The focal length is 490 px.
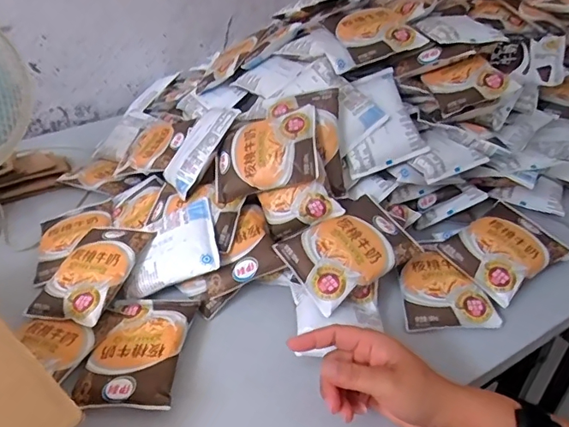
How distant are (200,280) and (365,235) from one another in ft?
0.630

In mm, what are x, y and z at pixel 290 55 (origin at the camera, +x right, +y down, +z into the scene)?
(8, -217, 670)

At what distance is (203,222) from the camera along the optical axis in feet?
1.870

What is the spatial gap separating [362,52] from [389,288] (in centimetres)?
29.6

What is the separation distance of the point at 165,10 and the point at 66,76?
22.7cm

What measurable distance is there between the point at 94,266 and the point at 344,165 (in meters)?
0.314

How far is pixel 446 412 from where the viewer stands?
1.293 ft

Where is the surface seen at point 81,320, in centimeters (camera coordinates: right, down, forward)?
(-20.6, 10.9, 49.8)

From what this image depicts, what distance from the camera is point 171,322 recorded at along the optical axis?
0.506 m

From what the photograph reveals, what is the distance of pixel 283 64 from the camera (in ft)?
2.239

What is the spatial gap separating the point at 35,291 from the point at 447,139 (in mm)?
529

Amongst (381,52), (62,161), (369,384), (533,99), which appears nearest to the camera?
(369,384)

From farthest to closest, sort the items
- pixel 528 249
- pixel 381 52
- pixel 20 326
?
pixel 381 52, pixel 528 249, pixel 20 326

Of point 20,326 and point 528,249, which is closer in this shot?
point 20,326

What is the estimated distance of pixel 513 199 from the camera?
27.07 inches

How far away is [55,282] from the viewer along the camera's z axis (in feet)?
1.756

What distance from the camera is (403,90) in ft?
2.099

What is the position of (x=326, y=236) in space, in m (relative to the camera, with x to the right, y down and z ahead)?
(0.046, 0.025, 0.540)

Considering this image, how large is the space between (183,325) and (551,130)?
602 mm

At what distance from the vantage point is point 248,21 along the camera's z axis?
1.067 metres

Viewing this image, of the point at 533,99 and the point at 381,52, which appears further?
the point at 533,99

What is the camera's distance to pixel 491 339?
507 mm

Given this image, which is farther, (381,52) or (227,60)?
(227,60)
